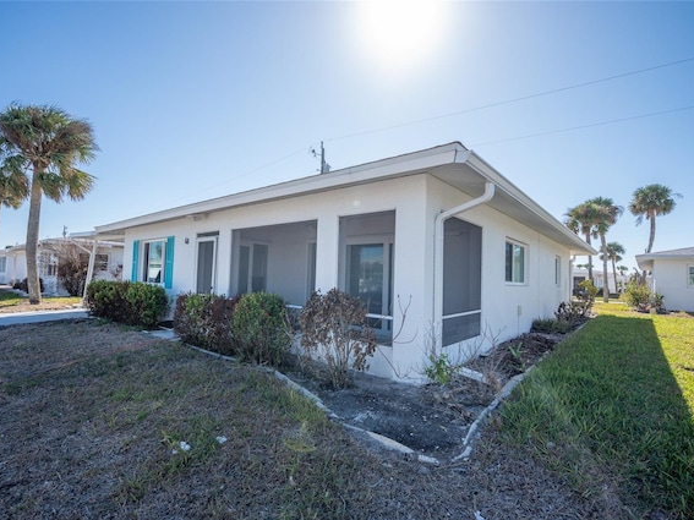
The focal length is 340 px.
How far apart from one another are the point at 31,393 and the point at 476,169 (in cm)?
629

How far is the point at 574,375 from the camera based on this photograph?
16.4 ft

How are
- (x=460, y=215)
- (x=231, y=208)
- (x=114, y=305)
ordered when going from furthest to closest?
(x=114, y=305), (x=231, y=208), (x=460, y=215)

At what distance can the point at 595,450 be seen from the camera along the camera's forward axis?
293 centimetres

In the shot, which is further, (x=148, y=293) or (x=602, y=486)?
(x=148, y=293)

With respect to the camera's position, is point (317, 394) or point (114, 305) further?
point (114, 305)

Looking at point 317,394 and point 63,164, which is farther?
point 63,164

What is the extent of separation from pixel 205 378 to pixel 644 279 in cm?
3312

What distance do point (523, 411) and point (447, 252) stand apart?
4248 mm

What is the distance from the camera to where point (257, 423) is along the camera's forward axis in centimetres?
326

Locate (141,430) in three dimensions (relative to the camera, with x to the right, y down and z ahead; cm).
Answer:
(-193, 160, 319)

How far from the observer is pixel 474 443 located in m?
3.03

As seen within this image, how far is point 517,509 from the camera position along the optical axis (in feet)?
7.41

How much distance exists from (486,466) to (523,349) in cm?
552

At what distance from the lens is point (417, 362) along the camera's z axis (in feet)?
15.5

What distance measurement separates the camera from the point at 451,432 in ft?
10.8

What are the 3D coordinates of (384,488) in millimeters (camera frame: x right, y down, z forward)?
(265, 1598, 2383)

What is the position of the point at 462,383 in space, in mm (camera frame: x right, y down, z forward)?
(1488, 1598, 4424)

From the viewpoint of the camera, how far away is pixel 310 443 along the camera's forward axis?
290 centimetres

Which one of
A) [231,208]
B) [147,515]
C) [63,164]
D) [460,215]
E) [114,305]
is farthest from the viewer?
[63,164]

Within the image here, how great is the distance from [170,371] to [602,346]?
8.44 meters

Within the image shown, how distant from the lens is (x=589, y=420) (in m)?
3.46

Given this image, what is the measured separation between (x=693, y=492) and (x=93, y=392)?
5.85 metres
